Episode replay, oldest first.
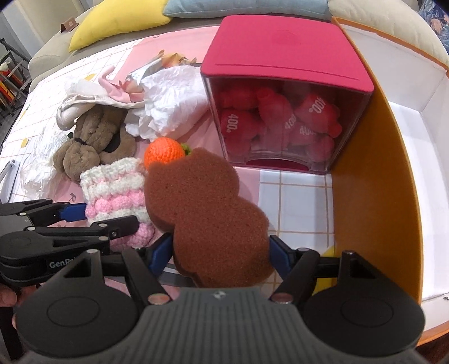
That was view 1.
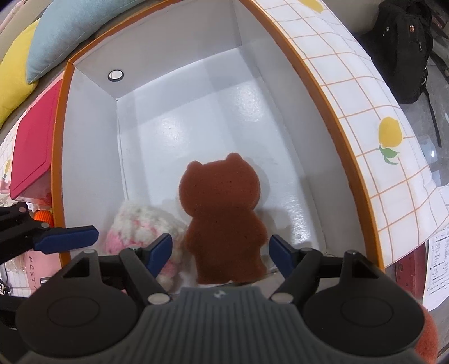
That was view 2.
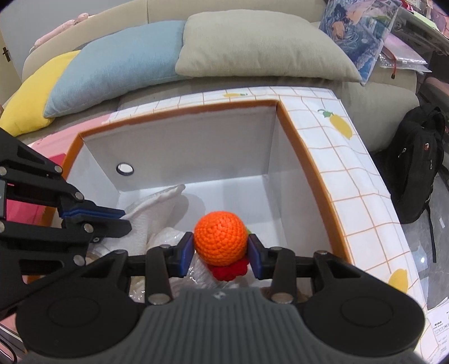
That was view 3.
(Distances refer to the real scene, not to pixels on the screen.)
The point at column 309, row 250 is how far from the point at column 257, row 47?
approx. 410 millimetres
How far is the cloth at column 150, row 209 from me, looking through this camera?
approx. 176 millimetres
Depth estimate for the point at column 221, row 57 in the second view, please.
approx. 250 millimetres
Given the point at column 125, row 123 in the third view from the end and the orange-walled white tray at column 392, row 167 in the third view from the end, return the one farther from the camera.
the point at column 125, row 123 in the third view from the end
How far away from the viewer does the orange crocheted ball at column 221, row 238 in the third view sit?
approx. 127 millimetres
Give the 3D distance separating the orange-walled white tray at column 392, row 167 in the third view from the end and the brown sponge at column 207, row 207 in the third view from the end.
approx. 116 millimetres
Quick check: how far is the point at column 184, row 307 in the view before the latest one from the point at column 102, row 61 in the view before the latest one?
approx. 278 millimetres
